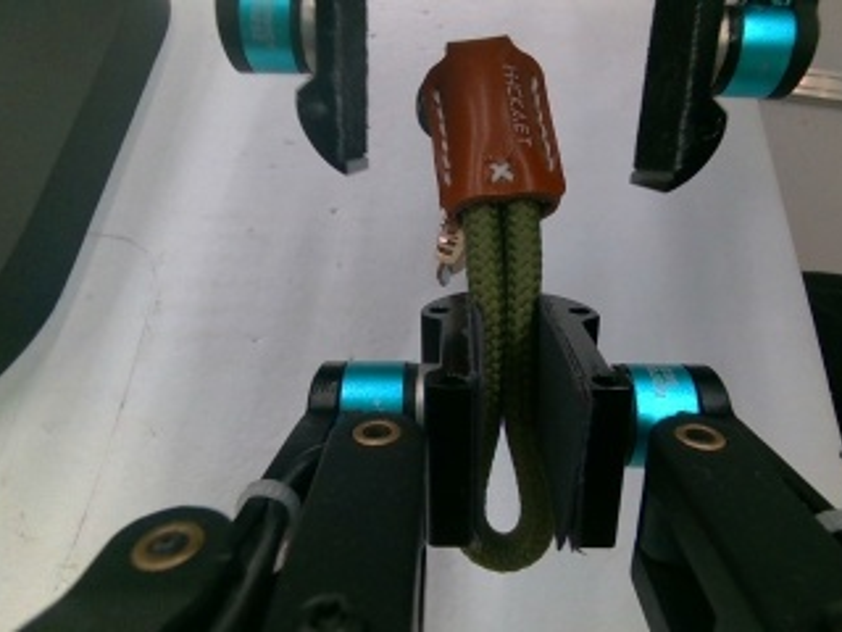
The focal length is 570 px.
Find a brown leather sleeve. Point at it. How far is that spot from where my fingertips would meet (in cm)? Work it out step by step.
Where the fingertips would meet: pixel (498, 354), depth ≈ 11.4 cm
Brown leather sleeve: pixel (482, 93), depth ≈ 9.1 cm
Ahead = object depth - fingertip depth = 9.1 - 11.4 = -2.3 cm
Right of the fingertips ≈ -0.4 cm
Down from the fingertips ≈ -4.3 cm
Distance = √(ahead² + right² + down²) = √((-2.3)² + (-0.4)² + (-4.3)²) = 4.9 cm
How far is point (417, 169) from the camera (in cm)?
25.5
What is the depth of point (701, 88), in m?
0.098
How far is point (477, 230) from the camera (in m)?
0.089
